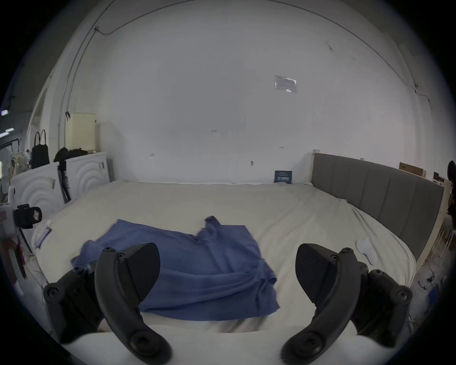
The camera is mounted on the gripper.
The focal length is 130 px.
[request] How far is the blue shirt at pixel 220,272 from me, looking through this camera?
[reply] roughly 31.8 cm
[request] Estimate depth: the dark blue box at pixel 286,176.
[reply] roughly 122.1 cm
